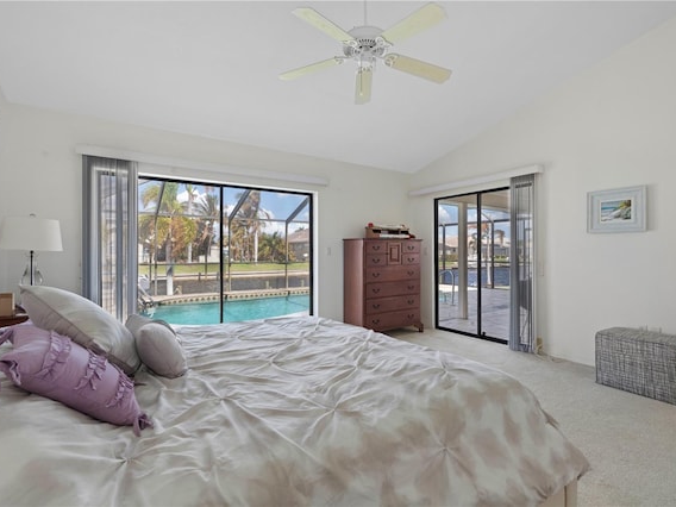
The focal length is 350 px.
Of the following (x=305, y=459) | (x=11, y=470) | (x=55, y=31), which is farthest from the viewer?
(x=55, y=31)

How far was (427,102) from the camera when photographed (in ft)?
12.7

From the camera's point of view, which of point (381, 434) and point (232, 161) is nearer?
point (381, 434)

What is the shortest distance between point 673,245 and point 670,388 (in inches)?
49.8

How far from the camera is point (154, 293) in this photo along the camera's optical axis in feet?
13.9

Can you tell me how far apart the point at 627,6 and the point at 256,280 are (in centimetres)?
476

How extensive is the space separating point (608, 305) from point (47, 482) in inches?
172

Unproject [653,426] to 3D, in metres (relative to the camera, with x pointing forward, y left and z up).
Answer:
(2.34, -2.14, -1.17)

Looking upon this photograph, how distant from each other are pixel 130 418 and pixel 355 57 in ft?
7.18

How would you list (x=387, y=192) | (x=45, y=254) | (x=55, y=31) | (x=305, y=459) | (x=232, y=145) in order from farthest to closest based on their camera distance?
(x=387, y=192)
(x=232, y=145)
(x=45, y=254)
(x=55, y=31)
(x=305, y=459)

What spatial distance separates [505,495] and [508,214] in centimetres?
397

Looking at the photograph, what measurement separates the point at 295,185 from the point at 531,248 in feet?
9.71

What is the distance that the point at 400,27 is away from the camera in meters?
1.88

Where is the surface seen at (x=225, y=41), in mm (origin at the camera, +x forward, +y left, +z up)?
(2723, 864, 1637)

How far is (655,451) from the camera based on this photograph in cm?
204

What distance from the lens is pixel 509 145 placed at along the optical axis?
4322 mm

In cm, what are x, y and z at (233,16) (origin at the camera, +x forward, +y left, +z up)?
(253, 74, 170)

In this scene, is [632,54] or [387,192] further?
[387,192]

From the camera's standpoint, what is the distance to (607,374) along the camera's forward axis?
120 inches

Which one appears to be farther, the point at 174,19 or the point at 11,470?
the point at 174,19

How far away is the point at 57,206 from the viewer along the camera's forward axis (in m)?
3.22

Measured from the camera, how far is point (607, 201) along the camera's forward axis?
3.49 meters

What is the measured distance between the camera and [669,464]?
6.28ft
